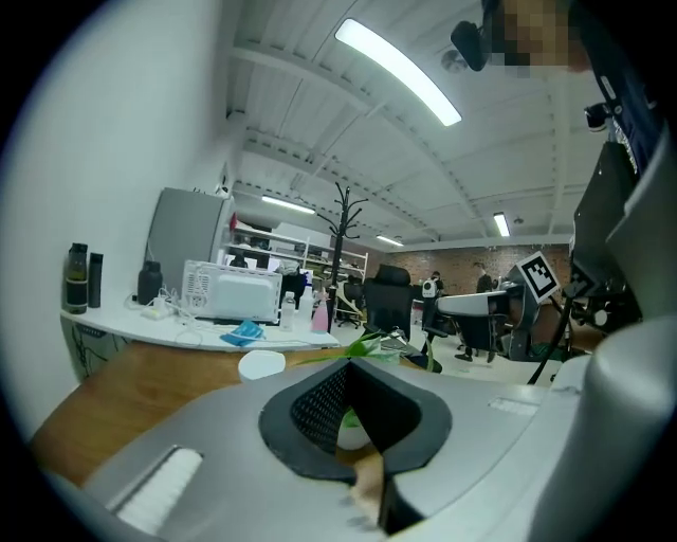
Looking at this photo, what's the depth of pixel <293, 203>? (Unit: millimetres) The camera is 2956 mm from pixel <293, 203>.
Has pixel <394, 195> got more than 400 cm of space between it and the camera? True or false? false
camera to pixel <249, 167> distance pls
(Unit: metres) Somewhere near 2.335 m.
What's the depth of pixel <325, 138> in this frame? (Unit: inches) The camera is 67.5 in from pixel <325, 138>.
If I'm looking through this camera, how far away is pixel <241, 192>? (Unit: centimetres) Estimated at 288.0 cm.
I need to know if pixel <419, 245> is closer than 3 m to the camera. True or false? false
